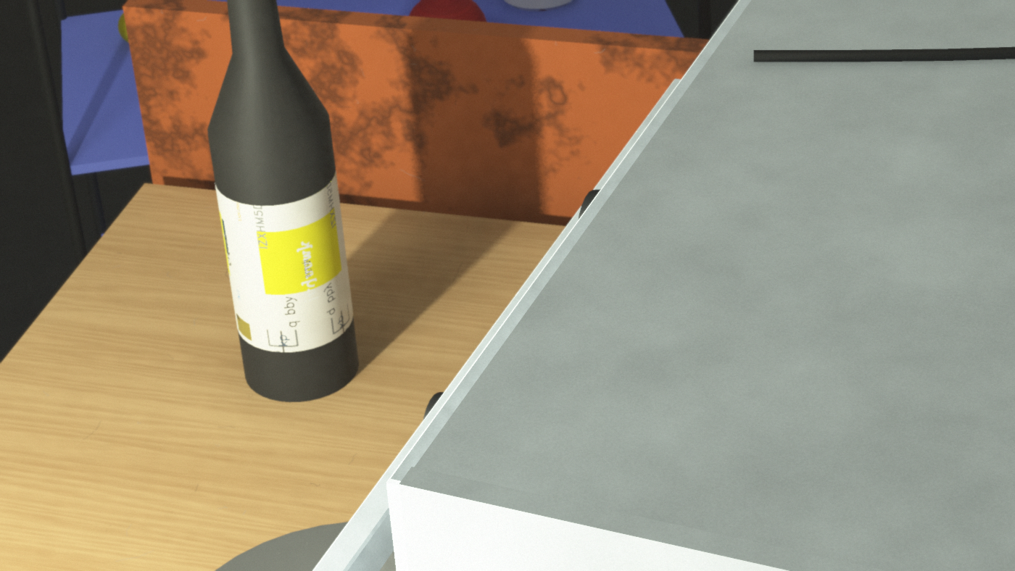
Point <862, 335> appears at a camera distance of twenty-eight inches.
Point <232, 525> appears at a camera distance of fifty-five inches.
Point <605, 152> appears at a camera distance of sixty-five inches.
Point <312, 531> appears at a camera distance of fifty-four inches.
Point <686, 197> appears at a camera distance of thirty-one inches.
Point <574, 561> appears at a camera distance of twenty-six inches.
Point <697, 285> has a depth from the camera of twenty-nine inches.
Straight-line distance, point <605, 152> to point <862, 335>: thirty-seven inches.
